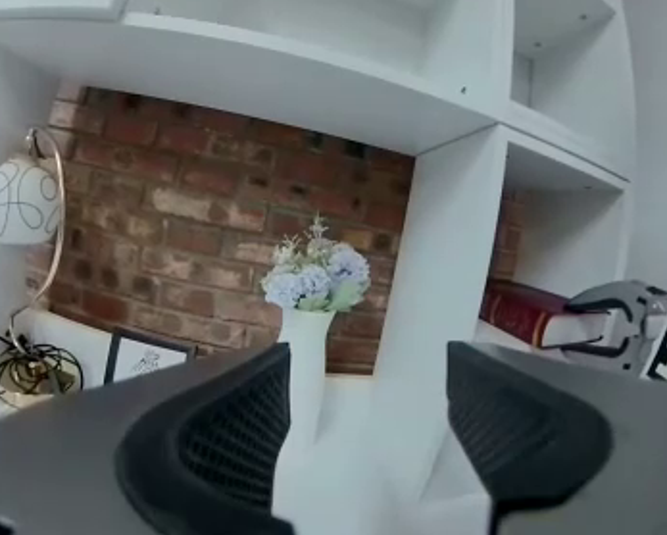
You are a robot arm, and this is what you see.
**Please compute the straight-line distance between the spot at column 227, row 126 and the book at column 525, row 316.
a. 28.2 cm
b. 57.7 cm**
b

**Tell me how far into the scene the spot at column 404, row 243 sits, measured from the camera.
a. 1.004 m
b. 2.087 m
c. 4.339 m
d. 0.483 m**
d

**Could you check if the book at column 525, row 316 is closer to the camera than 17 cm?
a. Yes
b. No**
b

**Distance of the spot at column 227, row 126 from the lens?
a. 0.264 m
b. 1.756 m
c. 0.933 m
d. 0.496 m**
d

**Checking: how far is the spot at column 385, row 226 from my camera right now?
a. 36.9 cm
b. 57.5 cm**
b

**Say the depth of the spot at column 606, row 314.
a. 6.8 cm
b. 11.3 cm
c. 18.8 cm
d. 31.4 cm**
d

